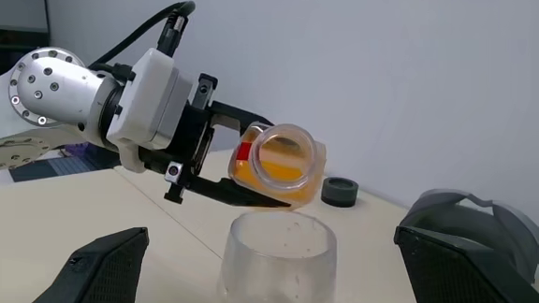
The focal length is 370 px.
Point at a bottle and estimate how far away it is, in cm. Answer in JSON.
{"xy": [278, 161], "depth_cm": 21.0}
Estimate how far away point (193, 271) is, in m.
0.465
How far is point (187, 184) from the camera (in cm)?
24.4
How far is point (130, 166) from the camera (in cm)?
25.7
